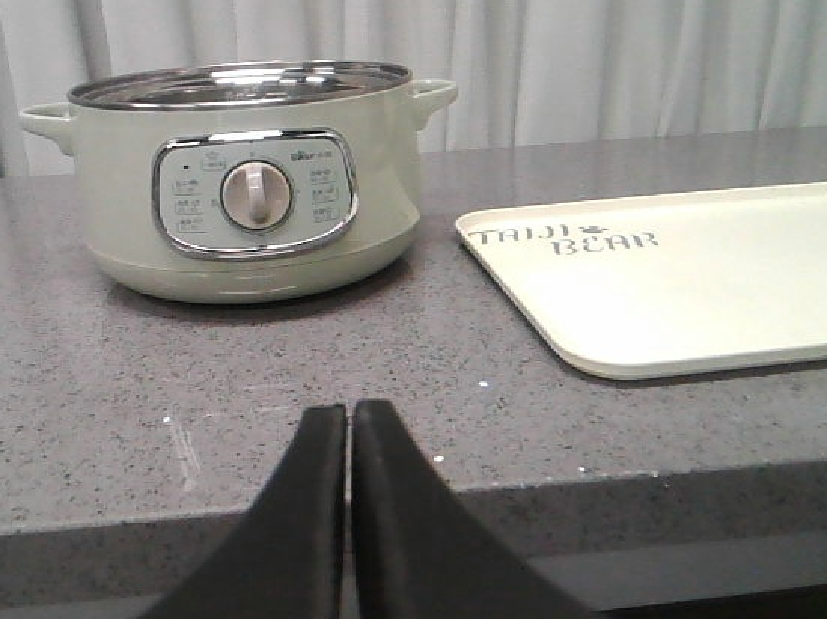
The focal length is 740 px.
Query: If the robot shifts sideways to the camera's left, does it go away from or toward the pot located at <241, 182>?
Result: toward
Query: Is the pot located at <241, 182> more or less of a hazard to an arm working on the right side of the view than to one on the left?
Result: less
